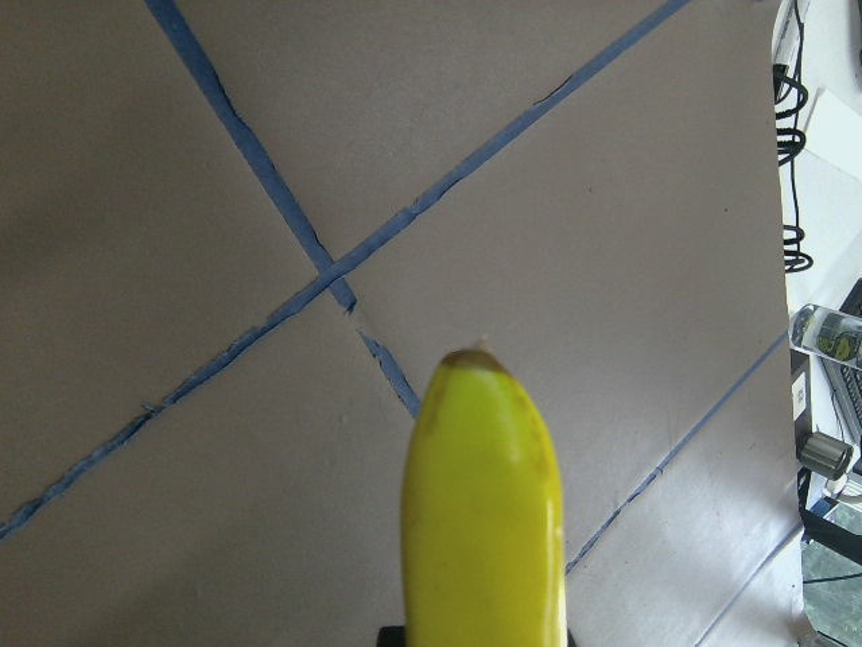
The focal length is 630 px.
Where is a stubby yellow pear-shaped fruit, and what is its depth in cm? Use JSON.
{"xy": [482, 558], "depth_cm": 14.0}
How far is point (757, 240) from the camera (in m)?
0.578
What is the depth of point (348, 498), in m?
0.394
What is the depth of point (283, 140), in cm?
29.6
